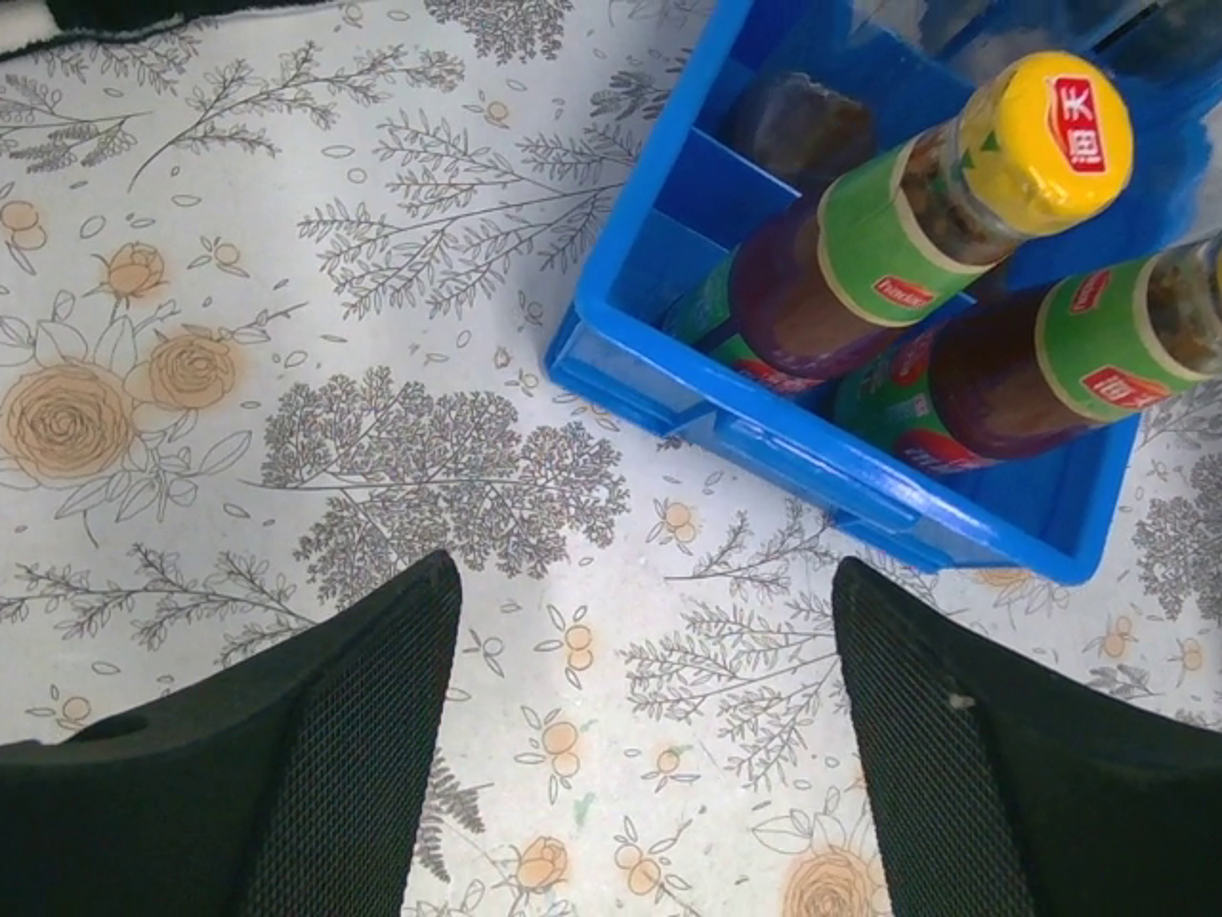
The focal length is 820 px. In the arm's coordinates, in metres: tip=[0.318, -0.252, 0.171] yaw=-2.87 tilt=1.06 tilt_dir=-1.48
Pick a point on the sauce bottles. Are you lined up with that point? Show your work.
Sauce bottles: pixel (917, 213)
Spot straight below the gripper: (516, 586)
Gap right in the image ~ 0.064 m
Gap up in the image ~ 0.081 m
Image right, in the arm's axes = (cos(yaw), sin(yaw)) = (cos(-2.87), sin(-2.87)) = (-0.963, -0.268)
Image up, in the arm's axes = (-sin(yaw), cos(yaw)) = (0.268, -0.963)
Move = gap right * image right + gap up * image up = 0.064 * (-0.963, -0.268) + 0.081 * (0.268, -0.963) = (-0.040, -0.095) m
New position = tip + move = (0.318, -0.252) + (-0.040, -0.095) = (0.278, -0.347) m
Length of the move = sqrt((-0.040)**2 + (-0.095)**2) = 0.103 m
Lined up (within 0.02 m)? 0.103 >= 0.02, so no
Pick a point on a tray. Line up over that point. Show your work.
Tray: pixel (804, 449)
Spot straight below the gripper: (516, 586)
Gap right in the image ~ 0.072 m
Gap up in the image ~ 0.040 m
Image right, in the arm's axes = (cos(yaw), sin(yaw)) = (cos(-2.87), sin(-2.87)) = (-0.963, -0.268)
Image up, in the arm's axes = (-sin(yaw), cos(yaw)) = (0.268, -0.963)
Move = gap right * image right + gap up * image up = 0.072 * (-0.963, -0.268) + 0.040 * (0.268, -0.963) = (-0.059, -0.058) m
New position = tip + move = (0.318, -0.252) + (-0.059, -0.058) = (0.259, -0.310) m
Length of the move = sqrt((-0.059)**2 + (-0.058)**2) = 0.083 m
Lined up to begin with (within 0.02 m)? 0.083 >= 0.02, so no
